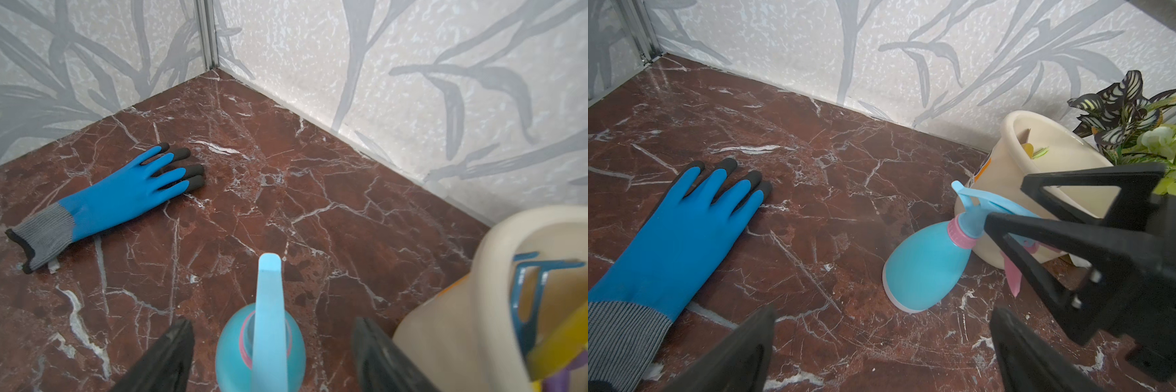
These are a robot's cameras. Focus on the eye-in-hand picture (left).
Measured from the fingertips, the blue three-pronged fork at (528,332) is 22.7 cm away.
